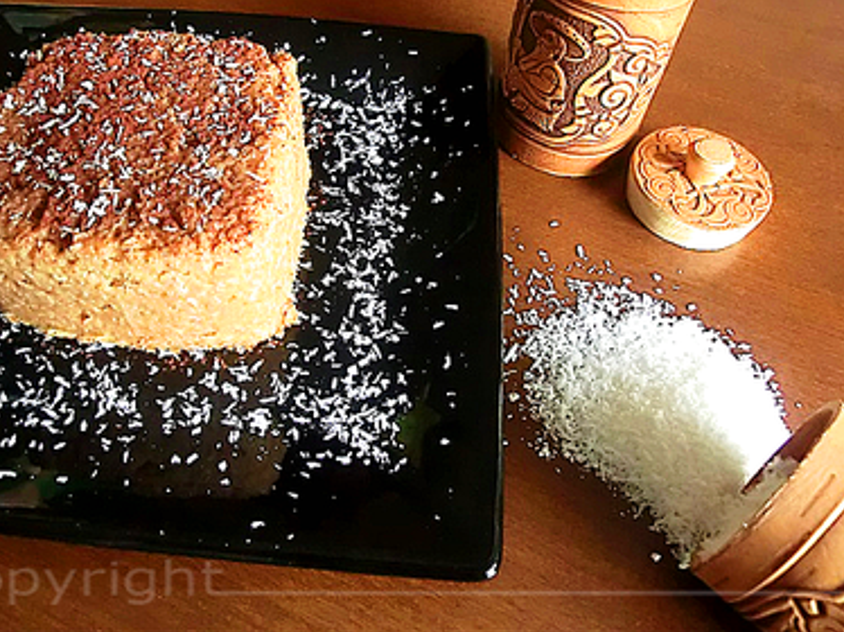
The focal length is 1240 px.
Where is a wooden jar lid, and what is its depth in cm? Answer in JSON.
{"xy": [698, 188], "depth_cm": 40.1}
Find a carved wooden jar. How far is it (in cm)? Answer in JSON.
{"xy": [599, 21], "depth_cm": 36.9}
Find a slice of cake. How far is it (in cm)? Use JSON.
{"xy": [141, 190], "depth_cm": 35.0}
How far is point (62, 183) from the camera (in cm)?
35.3
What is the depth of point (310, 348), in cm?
37.1
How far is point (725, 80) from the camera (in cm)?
46.6
